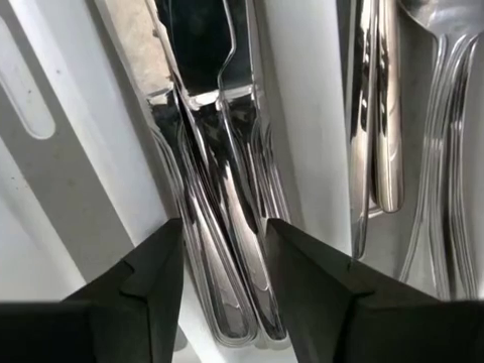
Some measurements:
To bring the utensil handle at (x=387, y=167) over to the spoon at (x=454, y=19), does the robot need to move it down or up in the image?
up
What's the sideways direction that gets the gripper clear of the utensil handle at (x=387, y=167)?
left
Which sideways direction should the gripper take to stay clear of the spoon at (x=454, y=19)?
left
